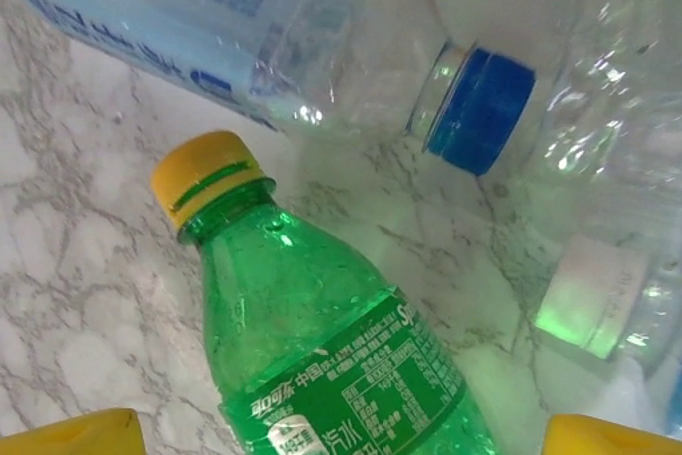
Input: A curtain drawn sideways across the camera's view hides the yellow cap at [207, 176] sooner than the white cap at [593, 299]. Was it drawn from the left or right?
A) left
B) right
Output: A) left
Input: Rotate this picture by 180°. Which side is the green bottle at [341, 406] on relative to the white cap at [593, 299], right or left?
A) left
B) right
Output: B) right
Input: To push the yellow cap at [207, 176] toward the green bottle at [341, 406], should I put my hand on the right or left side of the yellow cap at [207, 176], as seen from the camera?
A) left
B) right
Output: A) left
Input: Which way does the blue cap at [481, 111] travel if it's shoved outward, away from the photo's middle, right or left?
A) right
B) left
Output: A) right
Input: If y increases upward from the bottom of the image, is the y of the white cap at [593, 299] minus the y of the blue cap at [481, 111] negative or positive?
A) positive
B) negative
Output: B) negative
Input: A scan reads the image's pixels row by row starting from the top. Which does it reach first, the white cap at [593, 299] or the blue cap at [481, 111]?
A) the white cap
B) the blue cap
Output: B) the blue cap
